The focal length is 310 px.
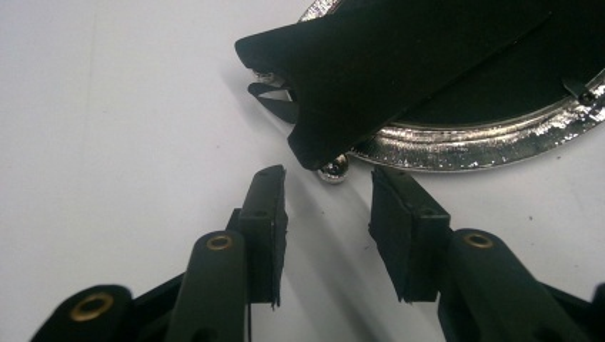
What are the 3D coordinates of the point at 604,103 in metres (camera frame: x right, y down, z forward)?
(0.114, -0.026, 0.117)

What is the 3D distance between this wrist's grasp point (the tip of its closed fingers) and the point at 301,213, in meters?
0.013

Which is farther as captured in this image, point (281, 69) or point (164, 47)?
point (164, 47)

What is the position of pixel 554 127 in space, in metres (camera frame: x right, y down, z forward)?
(0.095, -0.016, 0.116)

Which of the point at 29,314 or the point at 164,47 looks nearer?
the point at 29,314

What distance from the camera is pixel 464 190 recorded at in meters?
0.115

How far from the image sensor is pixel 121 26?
0.161 metres

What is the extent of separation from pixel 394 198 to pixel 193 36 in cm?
13.3

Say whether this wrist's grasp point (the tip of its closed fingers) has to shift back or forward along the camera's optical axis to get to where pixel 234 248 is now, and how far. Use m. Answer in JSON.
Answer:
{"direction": "back", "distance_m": 0.049}

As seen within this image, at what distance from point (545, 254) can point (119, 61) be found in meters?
0.195

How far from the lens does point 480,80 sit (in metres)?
0.121

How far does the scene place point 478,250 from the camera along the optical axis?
61mm

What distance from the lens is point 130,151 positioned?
0.128m

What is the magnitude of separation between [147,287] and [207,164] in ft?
0.159

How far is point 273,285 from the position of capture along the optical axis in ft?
0.229

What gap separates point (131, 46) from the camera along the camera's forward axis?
0.154 metres

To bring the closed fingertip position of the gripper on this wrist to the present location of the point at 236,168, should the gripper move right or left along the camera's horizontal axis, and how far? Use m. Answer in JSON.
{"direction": "left", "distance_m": 0.035}

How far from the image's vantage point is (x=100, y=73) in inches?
5.80

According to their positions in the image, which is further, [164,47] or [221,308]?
[164,47]

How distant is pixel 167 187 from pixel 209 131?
2.8 cm

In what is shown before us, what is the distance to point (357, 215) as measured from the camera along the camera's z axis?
112 millimetres

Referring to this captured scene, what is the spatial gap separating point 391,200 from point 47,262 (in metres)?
0.120

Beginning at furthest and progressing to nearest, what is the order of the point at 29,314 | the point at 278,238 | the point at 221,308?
the point at 29,314 → the point at 278,238 → the point at 221,308

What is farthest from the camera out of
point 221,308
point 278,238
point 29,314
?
point 29,314

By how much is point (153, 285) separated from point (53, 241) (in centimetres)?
4.3

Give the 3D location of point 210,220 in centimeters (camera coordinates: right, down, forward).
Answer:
(-3.4, 1.8, 11.4)

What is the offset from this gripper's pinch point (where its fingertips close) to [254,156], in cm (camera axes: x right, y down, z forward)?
(-2.8, -1.2, 1.2)
